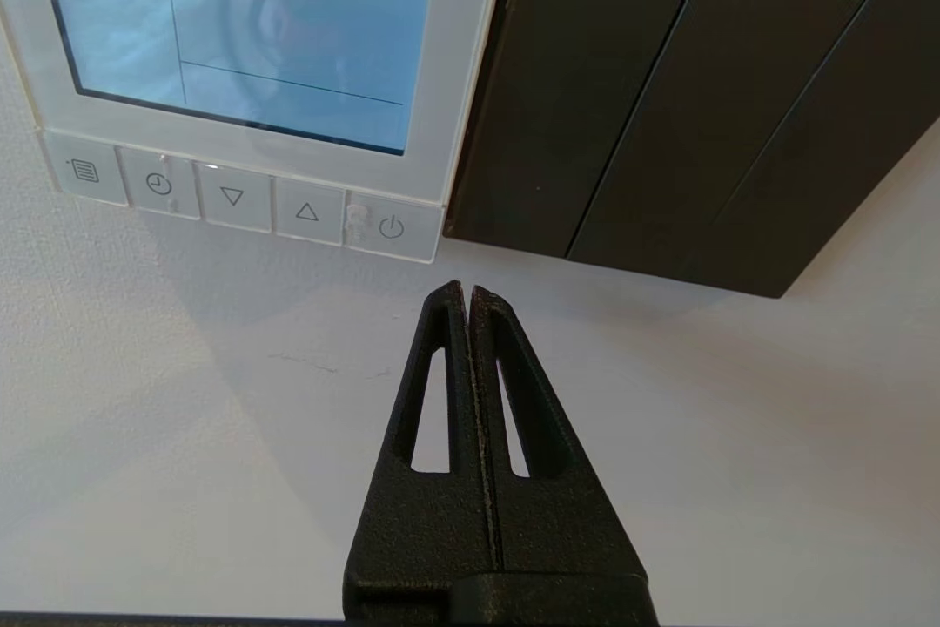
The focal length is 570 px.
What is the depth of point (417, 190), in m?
0.115
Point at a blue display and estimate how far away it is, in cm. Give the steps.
Pixel: (285, 66)
Edges: (74, 77), (417, 77)
Apparent span = 417 - 74 = 343 px
Actual span ~ 6.4 cm
Distance from the camera = focal length * actual span / apparent span = 570 * 6.4 / 343 = 10.6 cm
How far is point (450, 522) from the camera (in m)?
0.078
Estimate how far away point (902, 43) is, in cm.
9.4
